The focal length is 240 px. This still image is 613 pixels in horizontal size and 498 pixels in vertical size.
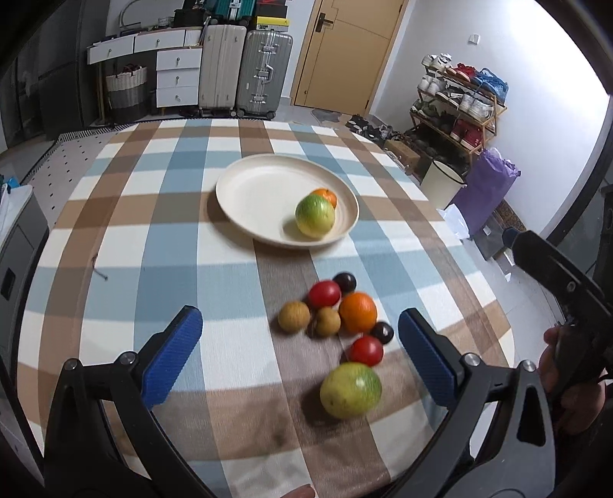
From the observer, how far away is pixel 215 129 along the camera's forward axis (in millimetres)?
462

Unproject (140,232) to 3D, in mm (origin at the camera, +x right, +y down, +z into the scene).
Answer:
(-195, -10, 240)

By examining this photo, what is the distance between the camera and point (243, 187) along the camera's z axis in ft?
1.08

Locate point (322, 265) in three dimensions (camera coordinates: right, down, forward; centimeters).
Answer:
(2.6, 3.0, 27.5)

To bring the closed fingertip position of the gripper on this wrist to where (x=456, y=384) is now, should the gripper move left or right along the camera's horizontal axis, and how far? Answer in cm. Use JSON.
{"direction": "right", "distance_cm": 5.0}

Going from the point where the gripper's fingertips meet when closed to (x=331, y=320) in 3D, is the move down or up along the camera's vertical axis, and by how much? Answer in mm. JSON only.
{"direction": "down", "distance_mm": 38}

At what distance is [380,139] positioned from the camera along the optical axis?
173.4 centimetres

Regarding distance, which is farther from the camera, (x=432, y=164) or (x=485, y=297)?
(x=432, y=164)

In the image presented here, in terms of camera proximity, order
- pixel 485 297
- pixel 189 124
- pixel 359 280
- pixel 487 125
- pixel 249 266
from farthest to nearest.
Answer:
1. pixel 487 125
2. pixel 189 124
3. pixel 485 297
4. pixel 359 280
5. pixel 249 266

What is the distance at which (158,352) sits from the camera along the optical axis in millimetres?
66

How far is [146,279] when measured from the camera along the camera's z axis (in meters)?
0.20

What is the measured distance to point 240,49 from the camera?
1223mm

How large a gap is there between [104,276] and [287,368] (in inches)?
8.45

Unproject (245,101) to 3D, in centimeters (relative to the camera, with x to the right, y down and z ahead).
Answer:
(-42.0, -106.5, 155.3)

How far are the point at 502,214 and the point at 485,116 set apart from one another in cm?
62.2

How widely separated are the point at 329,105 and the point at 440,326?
251.1 cm

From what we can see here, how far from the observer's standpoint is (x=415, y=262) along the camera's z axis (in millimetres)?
318

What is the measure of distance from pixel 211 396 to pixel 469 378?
0.595 feet

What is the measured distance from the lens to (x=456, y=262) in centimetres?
34.4

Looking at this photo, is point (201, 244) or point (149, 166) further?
point (149, 166)

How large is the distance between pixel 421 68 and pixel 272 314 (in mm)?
2442

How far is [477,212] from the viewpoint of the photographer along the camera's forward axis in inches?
44.41

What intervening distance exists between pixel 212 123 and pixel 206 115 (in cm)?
135.3

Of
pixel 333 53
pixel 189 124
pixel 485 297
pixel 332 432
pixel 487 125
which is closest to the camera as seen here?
pixel 332 432

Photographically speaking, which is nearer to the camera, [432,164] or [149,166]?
[149,166]

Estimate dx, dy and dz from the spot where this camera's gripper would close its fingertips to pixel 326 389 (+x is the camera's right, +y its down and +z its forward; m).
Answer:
(0.020, 0.077, 0.019)

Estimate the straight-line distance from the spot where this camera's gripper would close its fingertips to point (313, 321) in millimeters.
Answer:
103
